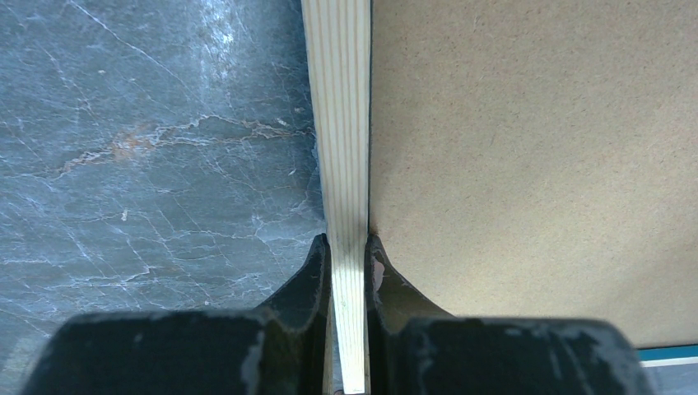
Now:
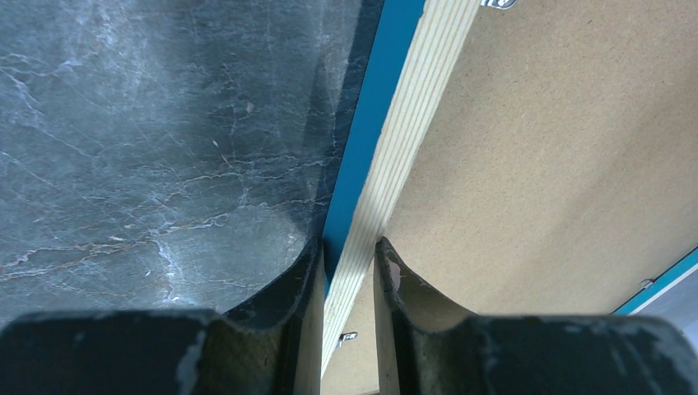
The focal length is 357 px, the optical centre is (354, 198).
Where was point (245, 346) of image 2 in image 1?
on the gripper
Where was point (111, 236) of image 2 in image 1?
[278, 117]
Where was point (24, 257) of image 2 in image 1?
[196, 122]
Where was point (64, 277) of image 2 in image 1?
[219, 155]
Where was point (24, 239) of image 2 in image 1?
[204, 99]
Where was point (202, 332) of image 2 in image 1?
on the gripper
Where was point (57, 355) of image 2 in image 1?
on the gripper
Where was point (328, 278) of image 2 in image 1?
on the gripper
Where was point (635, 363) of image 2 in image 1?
on the gripper
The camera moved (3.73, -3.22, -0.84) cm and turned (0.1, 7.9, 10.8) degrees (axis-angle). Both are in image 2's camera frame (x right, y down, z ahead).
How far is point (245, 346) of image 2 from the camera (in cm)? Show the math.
Match in image 1: it moves with the camera, so can't triangulate
Depth by eye ≈ 3.2 cm
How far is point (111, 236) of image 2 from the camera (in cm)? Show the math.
Match in image 1: (278, 117)
Lens distortion: small
Corrected for the turn = (278, 117) rotated by (-0.1, -7.9, -10.8) degrees = (210, 135)
Shift in y = 135 − 236 = -101 px
Pixels from centre = 135 − 198 = -63 px
Depth = (focal length × move down − pixels from centre × move ahead) ÷ shift = (357 × (-3.22) − (-63) × (-0.84)) ÷ (-101) = (-1149.54 − 52.92) ÷ (-101) = -1202.46 ÷ (-101) = 11.9 cm
